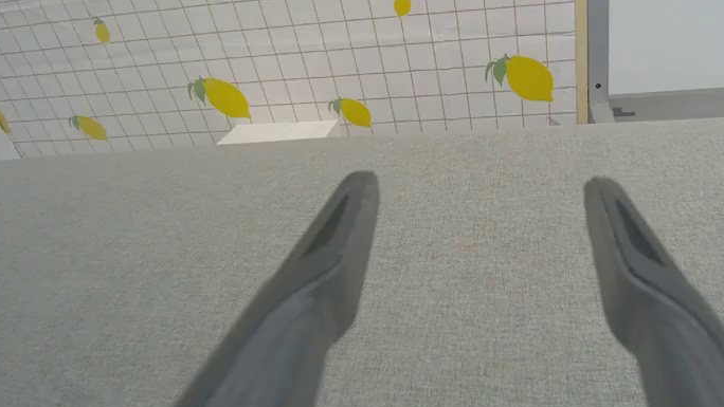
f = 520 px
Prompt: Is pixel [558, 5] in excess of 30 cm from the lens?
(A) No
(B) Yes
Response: B

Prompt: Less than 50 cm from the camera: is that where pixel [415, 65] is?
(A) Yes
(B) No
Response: B

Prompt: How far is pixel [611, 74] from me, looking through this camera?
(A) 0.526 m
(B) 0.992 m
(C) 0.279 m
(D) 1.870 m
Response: B

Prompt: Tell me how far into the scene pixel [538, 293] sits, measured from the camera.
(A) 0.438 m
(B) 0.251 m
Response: B

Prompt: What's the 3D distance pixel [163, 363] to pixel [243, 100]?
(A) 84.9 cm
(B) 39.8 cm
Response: A

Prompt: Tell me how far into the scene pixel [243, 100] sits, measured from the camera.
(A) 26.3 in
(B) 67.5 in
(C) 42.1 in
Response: C

